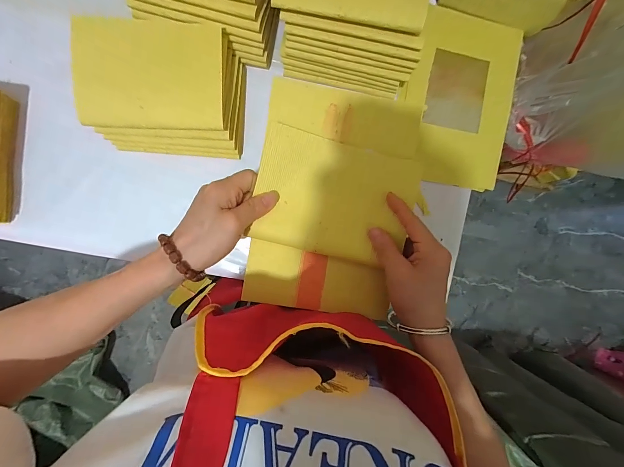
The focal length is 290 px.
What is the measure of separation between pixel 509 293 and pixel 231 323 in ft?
5.249

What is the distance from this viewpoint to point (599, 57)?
42.8cm

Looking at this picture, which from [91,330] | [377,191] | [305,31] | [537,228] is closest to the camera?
[91,330]

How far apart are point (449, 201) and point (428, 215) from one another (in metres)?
0.036

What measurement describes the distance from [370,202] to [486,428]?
241 mm

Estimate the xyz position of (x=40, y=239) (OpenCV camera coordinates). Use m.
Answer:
(-0.366, 0.008, 0.392)

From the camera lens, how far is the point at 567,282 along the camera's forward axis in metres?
1.455

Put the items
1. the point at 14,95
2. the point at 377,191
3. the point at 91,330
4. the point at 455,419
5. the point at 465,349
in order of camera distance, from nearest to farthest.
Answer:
the point at 455,419
the point at 91,330
the point at 377,191
the point at 14,95
the point at 465,349

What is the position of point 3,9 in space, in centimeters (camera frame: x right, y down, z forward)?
(-42.9, -31.1, 40.4)

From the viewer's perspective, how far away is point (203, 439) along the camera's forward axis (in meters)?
0.138

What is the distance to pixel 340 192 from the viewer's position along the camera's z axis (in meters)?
0.289

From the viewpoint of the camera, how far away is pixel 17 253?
1.179 meters

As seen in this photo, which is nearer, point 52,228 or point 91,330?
point 91,330

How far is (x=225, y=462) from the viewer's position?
0.141 m

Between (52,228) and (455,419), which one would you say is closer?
(455,419)

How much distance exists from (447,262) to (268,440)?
0.688 feet

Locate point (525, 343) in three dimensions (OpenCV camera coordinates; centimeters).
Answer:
(107.1, 55.2, 145.4)

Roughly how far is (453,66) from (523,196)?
1322mm

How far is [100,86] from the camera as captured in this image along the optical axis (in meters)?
0.320

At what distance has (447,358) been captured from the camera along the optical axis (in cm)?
26.8

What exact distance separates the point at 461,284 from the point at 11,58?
5.225ft

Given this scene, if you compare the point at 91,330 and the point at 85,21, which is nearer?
the point at 91,330

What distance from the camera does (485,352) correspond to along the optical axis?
1.449m
